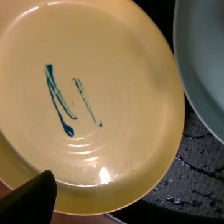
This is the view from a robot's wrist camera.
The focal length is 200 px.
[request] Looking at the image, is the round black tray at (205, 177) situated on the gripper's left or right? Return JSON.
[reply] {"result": "right"}
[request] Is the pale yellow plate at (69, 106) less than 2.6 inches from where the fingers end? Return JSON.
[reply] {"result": false}
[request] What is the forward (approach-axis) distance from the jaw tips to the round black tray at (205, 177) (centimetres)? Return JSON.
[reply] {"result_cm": 5.9}
